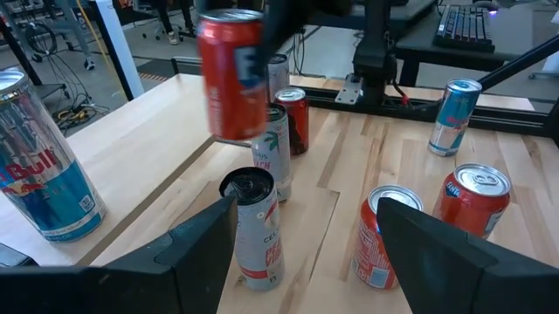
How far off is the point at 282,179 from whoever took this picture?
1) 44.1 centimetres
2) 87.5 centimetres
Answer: 1)
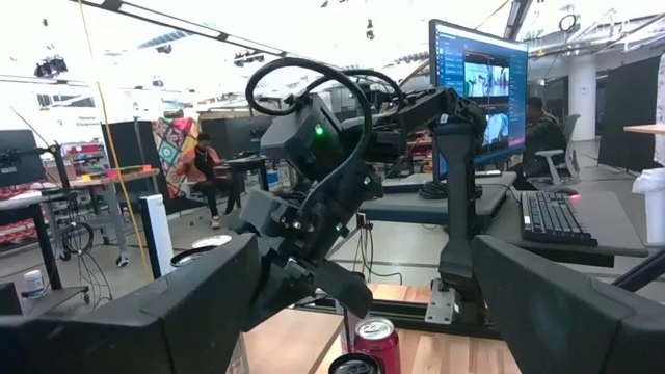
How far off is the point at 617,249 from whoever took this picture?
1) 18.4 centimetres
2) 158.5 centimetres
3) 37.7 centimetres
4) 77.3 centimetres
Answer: 4)
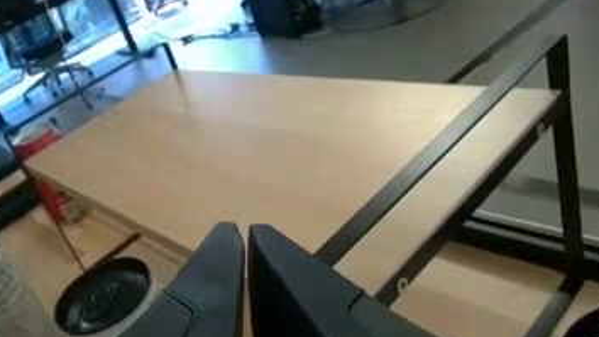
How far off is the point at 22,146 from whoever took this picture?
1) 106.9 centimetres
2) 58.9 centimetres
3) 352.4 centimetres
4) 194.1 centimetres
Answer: 2)
